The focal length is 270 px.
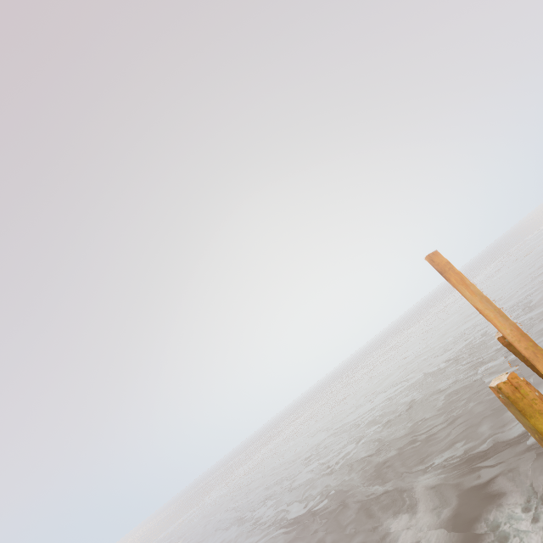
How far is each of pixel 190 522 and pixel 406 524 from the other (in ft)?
194

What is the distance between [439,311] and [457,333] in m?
46.8

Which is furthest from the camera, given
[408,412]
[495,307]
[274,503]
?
[274,503]

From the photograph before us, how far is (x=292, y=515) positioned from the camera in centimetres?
1784

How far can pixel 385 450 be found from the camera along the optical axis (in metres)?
16.4

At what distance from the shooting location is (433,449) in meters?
12.7

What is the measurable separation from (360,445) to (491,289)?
121 feet

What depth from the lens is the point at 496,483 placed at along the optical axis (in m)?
8.35

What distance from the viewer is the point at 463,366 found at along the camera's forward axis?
20.1 m

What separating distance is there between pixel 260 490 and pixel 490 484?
3107 cm

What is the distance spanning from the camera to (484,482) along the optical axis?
8719 mm

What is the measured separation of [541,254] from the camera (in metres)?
38.4

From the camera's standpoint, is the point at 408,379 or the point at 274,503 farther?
the point at 408,379

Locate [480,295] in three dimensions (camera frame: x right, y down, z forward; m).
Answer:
(4.16, 0.48, 5.39)

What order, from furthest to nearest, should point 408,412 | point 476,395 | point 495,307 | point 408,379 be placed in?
1. point 408,379
2. point 408,412
3. point 476,395
4. point 495,307

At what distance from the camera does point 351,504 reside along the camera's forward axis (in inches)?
534

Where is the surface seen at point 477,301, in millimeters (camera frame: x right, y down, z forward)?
(4109, 601, 5422)

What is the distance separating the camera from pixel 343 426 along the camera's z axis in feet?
101

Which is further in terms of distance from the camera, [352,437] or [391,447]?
[352,437]

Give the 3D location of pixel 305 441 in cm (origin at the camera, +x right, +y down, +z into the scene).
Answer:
(499, 2469, 3941)

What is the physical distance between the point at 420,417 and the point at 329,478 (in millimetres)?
7752

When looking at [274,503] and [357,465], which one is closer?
[357,465]

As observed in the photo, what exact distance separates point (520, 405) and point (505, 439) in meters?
7.96
